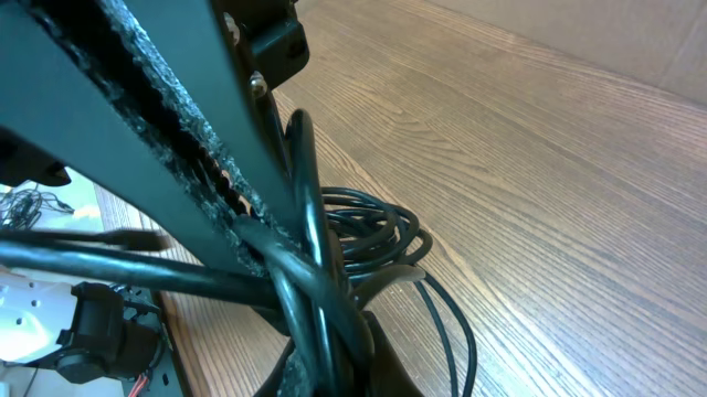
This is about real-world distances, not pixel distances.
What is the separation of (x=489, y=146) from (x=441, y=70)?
0.650ft

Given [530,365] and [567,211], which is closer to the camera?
[530,365]

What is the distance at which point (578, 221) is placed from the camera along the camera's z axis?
1.411 ft

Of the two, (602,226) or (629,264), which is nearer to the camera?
(629,264)

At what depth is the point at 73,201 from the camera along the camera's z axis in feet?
7.08

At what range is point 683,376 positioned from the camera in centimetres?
32.8

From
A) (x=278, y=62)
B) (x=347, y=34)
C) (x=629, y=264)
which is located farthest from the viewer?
(x=347, y=34)

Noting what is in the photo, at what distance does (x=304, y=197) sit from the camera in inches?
2.99

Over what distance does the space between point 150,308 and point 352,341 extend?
0.53 metres

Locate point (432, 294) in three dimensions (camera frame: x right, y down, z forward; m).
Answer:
(0.099, 0.119, 0.432)

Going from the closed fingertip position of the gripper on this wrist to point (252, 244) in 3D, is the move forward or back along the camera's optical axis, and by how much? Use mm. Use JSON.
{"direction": "back", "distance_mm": 20}

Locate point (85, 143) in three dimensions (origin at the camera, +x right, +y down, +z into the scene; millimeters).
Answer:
(-46, -9, 62)

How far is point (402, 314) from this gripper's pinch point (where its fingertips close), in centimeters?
35.6

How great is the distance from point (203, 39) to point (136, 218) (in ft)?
2.30

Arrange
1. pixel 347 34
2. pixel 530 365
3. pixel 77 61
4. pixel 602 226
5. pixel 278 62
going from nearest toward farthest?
1. pixel 77 61
2. pixel 278 62
3. pixel 530 365
4. pixel 602 226
5. pixel 347 34

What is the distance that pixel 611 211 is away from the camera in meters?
0.42

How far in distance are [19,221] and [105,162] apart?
9.655ft

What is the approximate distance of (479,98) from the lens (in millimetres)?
579

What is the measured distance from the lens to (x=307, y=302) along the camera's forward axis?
0.07m

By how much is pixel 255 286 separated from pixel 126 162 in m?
0.04

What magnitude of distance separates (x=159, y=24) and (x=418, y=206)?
0.46 metres

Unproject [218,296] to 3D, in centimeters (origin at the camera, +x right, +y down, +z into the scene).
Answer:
(-2.8, 2.1, 7.6)

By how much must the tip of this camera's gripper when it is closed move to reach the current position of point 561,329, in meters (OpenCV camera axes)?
(0.223, 0.105, 0.279)

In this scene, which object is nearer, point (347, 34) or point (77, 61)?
point (77, 61)

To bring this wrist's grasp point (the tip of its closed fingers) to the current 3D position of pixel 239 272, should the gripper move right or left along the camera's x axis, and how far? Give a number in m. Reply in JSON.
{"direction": "left", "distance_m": 0.025}

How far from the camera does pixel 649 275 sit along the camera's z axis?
14.92 inches

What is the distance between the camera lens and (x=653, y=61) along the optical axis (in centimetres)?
48.8
